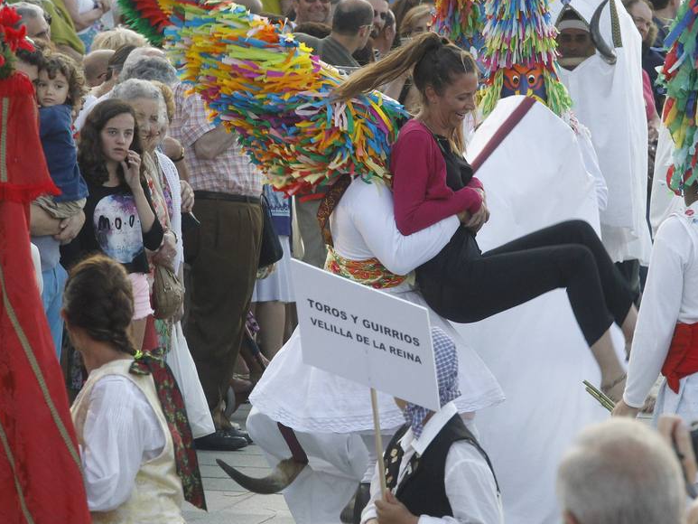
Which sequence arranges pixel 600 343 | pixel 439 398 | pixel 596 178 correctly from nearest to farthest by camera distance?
1. pixel 439 398
2. pixel 600 343
3. pixel 596 178

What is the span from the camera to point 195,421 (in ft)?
49.8

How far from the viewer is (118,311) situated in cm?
1042

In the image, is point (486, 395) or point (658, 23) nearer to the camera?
point (486, 395)

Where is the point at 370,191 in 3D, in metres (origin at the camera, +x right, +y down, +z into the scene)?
(0.07, -0.22, 11.27)

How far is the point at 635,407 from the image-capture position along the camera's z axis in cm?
1052

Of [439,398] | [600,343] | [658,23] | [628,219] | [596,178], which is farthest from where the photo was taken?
[658,23]

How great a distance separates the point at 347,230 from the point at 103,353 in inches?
48.9

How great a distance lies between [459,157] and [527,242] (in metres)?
0.79

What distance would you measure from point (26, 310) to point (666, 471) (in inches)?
174

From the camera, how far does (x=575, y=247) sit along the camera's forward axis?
1172 cm

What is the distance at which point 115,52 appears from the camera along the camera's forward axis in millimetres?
17178

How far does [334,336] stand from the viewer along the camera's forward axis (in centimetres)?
991

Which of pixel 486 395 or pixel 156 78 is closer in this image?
pixel 486 395

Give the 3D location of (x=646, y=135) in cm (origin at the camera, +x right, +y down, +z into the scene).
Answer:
(165, -70, 2000)

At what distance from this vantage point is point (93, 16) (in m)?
21.6

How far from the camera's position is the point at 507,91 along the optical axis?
47.1 feet

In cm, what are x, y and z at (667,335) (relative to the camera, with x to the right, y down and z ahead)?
(92, 21, 1049)

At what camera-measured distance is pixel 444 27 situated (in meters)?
15.0

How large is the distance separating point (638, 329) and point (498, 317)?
8.14 ft

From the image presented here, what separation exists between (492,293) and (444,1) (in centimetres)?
377

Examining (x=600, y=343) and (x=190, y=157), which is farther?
(x=190, y=157)

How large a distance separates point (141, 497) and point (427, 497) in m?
1.24
